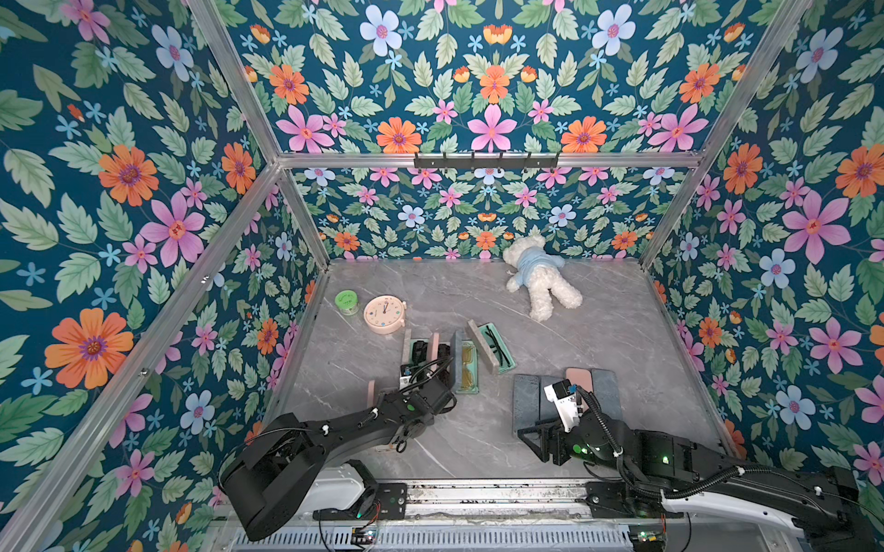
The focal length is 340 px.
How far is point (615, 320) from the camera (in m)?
1.07
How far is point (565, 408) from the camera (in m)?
0.65
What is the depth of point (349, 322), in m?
1.06
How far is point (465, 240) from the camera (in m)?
1.20
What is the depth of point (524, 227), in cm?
115.9
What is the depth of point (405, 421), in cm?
60.3
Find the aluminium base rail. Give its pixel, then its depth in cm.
(427, 502), 76.0 cm
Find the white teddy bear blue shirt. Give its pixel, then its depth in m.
(533, 266), 1.084 m
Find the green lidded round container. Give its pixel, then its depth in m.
(346, 301), 1.051 m
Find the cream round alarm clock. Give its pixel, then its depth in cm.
(384, 314), 104.7 cm
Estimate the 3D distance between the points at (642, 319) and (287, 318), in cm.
111.6
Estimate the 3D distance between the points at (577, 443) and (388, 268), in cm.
84.5
